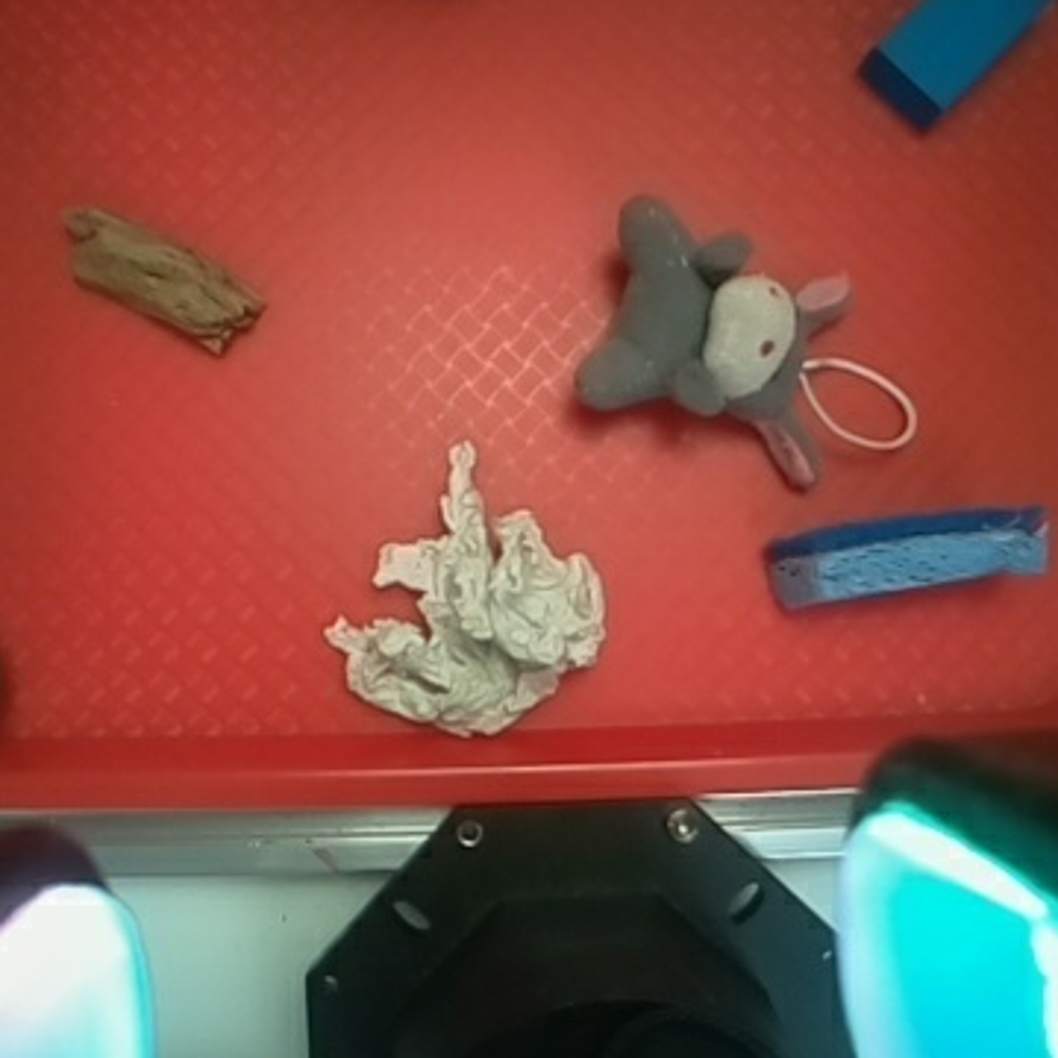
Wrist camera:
Relative to the crumpled white paper near <468, 612>, the blue block near <959, 30> is, in the camera's directions, 15.0 cm right, 17.7 cm up and 2.2 cm forward.
To reach the crumpled white paper near <468, 612>, the light blue sponge would have to move horizontally in the image, toward the left.
The red tray near <495, 771> is the target; the vertical direction the grey plush mouse needs to travel in the image is down.
In this picture, the grey plush mouse is positioned, with respect to the blue block near <959, 30>, to the left.
The grey plush mouse is placed, relative to the red tray near <495, 771>, to the right in this shot.
The light blue sponge is the target; the vertical direction the grey plush mouse needs to travel in the image is down.
Taking the brown scrap as reference, the red tray near <495, 771> appears on the right side in the photo.
Vertical direction in the photo, the brown scrap to the red tray near <495, 771>: down.
